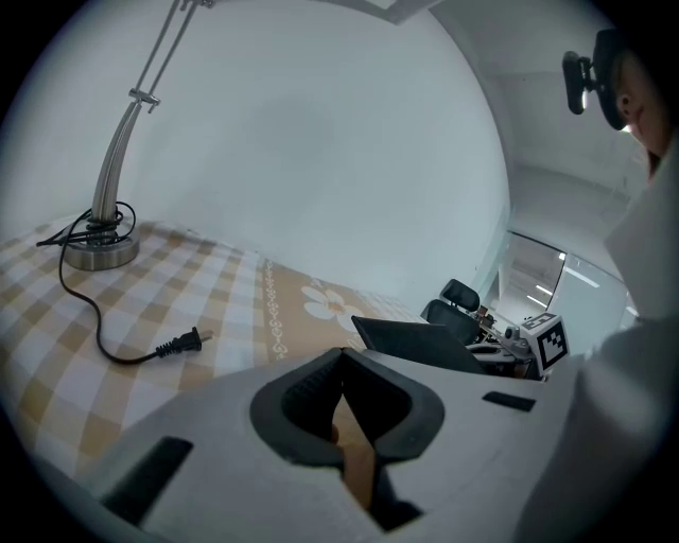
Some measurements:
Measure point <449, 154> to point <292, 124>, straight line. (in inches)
roughly 28.7 in

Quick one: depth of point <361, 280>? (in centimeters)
roughly 63.1 cm

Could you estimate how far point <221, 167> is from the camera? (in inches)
roughly 11.4 in

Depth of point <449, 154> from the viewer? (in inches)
roughly 22.8 in

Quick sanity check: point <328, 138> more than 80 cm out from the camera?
no

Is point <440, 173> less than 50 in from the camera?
yes

